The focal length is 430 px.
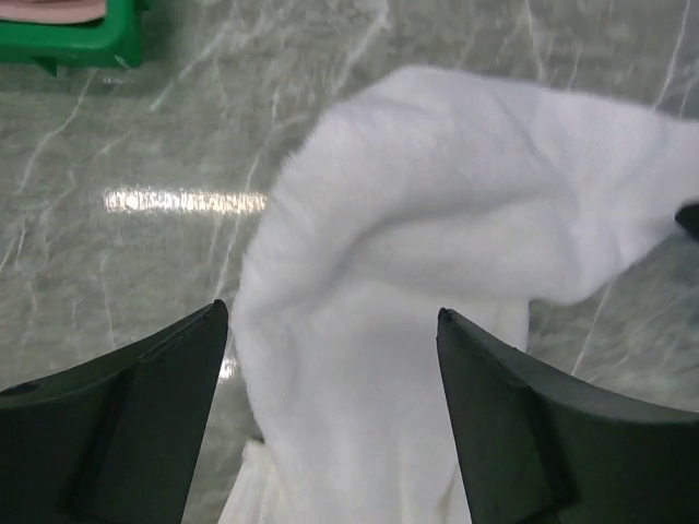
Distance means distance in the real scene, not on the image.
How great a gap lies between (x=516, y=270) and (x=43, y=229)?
0.319m

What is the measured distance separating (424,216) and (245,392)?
0.177 m

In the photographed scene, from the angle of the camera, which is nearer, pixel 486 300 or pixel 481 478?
pixel 481 478

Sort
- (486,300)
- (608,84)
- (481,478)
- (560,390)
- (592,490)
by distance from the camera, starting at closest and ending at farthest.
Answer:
(592,490)
(560,390)
(481,478)
(486,300)
(608,84)

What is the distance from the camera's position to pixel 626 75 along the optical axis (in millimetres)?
332

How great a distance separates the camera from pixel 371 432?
11.52 inches

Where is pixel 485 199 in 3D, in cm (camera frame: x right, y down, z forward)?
(8.6, -4.1, 26.6)

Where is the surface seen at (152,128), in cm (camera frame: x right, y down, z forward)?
(-13.5, -9.4, 29.2)

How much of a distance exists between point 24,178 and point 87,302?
93 millimetres

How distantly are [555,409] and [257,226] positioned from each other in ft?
0.857

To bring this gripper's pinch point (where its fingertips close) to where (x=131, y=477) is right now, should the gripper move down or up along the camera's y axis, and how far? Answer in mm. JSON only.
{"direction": "down", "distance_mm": 26}

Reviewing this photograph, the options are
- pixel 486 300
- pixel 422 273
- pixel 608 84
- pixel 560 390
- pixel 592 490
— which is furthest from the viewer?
pixel 608 84

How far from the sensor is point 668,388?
1.141 feet

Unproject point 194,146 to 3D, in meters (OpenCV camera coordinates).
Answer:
(-0.106, -0.082, 0.296)

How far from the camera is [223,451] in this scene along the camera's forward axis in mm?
307

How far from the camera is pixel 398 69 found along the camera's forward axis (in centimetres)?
31.1

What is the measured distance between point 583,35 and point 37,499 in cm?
40.8

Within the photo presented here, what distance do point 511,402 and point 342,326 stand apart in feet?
0.670

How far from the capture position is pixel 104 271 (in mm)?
292

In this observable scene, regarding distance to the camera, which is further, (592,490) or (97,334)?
(97,334)

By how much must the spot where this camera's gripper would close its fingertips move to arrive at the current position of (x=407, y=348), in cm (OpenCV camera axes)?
(4.7, 4.0, 14.4)

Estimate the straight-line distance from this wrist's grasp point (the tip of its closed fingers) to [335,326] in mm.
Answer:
135

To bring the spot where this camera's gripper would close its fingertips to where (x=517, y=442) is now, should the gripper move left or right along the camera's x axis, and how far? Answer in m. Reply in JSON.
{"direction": "right", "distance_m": 0.038}

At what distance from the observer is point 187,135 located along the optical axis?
0.968ft

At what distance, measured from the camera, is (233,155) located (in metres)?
0.299

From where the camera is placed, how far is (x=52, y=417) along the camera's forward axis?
0.064m

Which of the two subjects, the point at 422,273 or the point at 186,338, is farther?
the point at 422,273
